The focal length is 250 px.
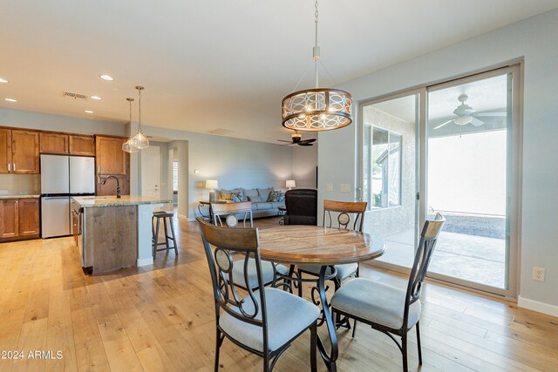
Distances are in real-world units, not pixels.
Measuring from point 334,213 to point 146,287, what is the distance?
2.66 m

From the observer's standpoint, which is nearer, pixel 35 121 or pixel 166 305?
pixel 166 305

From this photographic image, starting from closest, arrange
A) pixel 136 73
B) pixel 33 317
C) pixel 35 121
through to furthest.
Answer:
pixel 33 317
pixel 136 73
pixel 35 121

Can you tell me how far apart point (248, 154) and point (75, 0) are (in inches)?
262

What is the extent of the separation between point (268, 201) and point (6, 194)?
6.13 metres

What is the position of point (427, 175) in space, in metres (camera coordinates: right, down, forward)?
(1.85, -0.13, 3.10)

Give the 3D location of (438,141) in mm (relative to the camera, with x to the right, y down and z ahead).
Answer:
(1949, -545, 3051)

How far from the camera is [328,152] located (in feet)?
13.0

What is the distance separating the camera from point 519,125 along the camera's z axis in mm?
2453

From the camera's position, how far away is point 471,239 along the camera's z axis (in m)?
2.88

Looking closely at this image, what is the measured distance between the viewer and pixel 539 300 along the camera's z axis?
89.2 inches

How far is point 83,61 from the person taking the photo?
305cm

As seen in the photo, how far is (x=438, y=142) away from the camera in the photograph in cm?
305

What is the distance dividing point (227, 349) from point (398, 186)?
2.89 m

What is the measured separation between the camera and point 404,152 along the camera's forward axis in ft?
11.1

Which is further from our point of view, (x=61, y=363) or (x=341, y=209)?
(x=341, y=209)

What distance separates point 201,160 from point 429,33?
20.8 ft

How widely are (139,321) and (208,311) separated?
0.57 meters

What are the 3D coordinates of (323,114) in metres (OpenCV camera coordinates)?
(0.33, -0.52, 1.81)

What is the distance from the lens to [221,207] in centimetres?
236

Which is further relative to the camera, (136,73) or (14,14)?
(136,73)

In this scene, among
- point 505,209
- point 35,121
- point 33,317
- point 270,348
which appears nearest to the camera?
point 270,348

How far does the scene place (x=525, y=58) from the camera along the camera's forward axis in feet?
7.67
